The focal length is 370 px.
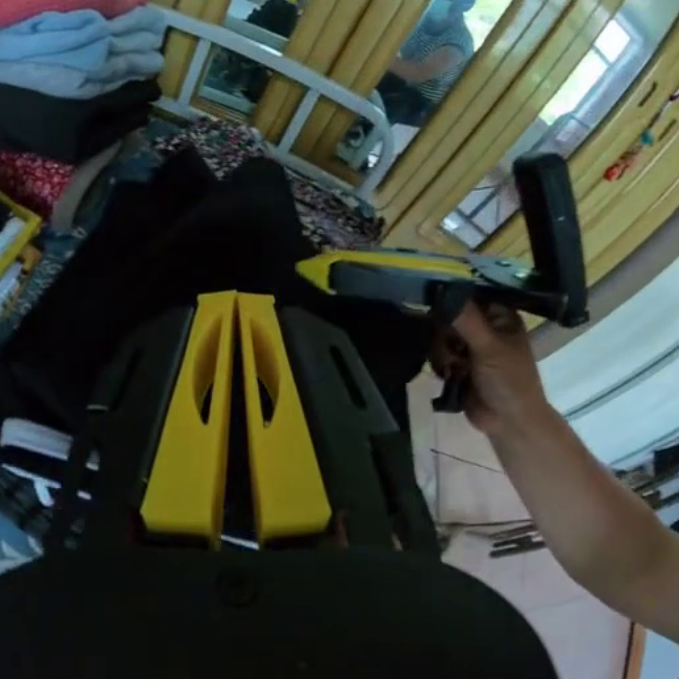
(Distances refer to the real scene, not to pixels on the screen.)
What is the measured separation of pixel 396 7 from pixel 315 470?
3.255ft

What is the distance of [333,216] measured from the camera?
0.685 m

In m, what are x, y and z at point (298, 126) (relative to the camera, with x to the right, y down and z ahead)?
(-0.078, -0.513, 0.804)

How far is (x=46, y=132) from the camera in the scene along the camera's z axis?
31.8 cm

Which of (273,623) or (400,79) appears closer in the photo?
(273,623)

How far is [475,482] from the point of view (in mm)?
1747

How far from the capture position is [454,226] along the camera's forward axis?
1221 millimetres

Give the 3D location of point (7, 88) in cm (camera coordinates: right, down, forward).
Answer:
(-39.9, -32.1, 26.3)

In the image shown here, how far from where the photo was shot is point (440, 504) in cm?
152.1

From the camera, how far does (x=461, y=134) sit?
0.949 metres

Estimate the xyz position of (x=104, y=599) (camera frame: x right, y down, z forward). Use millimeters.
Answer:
(-32, 41, 40)

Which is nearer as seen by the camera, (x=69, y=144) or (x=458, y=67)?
(x=69, y=144)

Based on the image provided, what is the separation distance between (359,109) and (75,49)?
62.9 cm

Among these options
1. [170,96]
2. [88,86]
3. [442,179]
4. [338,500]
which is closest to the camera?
[338,500]

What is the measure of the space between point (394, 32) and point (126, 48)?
65.0 centimetres

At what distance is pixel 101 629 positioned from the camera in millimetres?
37

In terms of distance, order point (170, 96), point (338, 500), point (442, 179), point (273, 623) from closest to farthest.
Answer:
point (273, 623) < point (338, 500) < point (170, 96) < point (442, 179)

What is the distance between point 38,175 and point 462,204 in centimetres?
116.1

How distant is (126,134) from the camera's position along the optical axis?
47.6cm

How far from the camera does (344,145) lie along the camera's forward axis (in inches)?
35.67

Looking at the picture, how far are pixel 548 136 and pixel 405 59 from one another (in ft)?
1.558

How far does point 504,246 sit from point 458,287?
3.800 ft

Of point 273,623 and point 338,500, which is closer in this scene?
point 273,623
